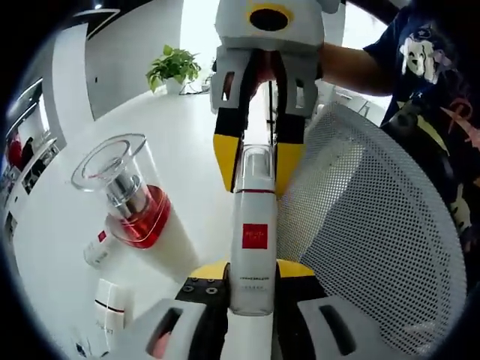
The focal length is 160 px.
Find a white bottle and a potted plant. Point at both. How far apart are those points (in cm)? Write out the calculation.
White bottle: at (253, 244), depth ≈ 9.1 cm
Potted plant: at (177, 67), depth ≈ 69.6 cm
Gap across the image ≈ 91.3 cm
Depth gap = 69.6 - 9.1 = 60.5 cm
Total distance = √(gap across the image² + depth gap²) = √(91.3² + 60.5²) = 109.5 cm
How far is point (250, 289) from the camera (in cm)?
7.9
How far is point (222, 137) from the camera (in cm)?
11.6
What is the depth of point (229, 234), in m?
0.207
